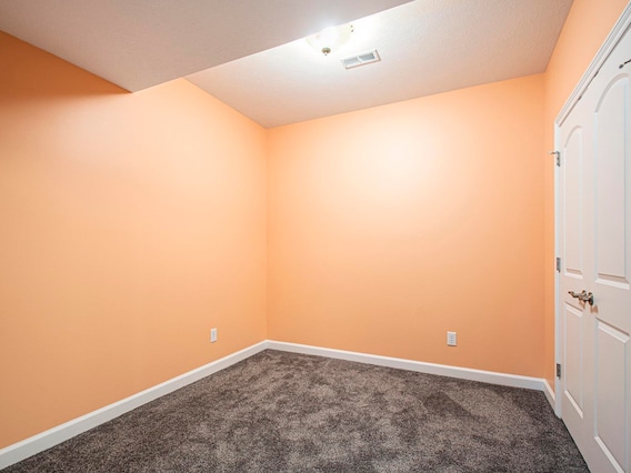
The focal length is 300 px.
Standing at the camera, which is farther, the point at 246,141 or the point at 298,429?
the point at 246,141

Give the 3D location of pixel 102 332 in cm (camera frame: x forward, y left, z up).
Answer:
(216, 150, -68)

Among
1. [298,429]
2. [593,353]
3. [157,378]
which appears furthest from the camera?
[157,378]

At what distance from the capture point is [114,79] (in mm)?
2145

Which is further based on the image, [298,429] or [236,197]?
[236,197]

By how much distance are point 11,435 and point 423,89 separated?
3.90m

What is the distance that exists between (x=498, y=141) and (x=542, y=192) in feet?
1.93

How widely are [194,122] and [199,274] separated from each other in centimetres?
145

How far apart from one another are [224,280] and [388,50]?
2589mm

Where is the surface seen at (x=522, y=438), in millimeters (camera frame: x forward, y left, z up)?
(1906, -1317, -1280)

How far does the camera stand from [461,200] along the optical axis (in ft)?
9.41

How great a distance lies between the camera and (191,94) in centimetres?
285

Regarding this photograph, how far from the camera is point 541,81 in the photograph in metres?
2.59

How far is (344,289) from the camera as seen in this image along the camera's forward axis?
3411 mm

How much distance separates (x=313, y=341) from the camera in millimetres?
3559

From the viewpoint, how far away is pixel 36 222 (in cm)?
186

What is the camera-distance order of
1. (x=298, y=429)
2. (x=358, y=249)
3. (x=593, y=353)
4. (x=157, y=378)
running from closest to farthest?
(x=593, y=353) → (x=298, y=429) → (x=157, y=378) → (x=358, y=249)

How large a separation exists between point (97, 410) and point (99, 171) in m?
1.65

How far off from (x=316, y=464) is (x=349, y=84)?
2.94 metres

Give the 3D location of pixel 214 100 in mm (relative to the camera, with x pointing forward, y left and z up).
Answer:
(3112, 1024, 1389)

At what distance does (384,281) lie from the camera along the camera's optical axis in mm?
3198

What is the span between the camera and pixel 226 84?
285cm

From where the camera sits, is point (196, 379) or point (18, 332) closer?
point (18, 332)
